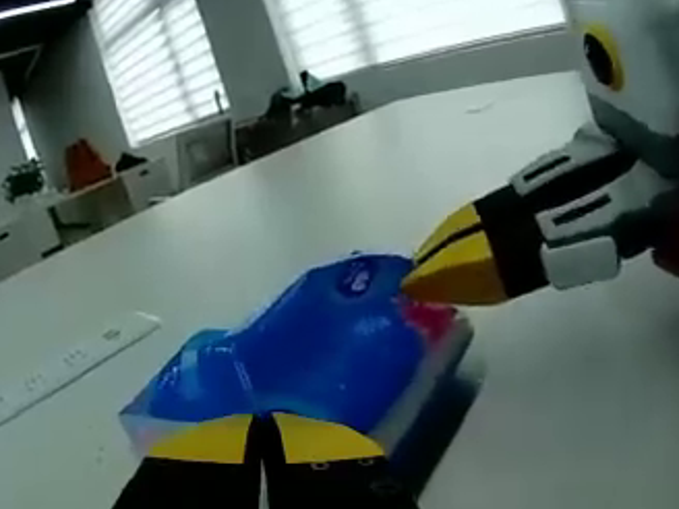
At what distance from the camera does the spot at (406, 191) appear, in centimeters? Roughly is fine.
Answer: 54
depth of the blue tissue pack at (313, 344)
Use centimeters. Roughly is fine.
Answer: 16
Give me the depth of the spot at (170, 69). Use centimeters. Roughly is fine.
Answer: 320
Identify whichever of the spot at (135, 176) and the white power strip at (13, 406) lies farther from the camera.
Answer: spot at (135, 176)
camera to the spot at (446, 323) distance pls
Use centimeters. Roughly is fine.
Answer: 20
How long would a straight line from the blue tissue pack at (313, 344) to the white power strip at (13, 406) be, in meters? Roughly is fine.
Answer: 0.28
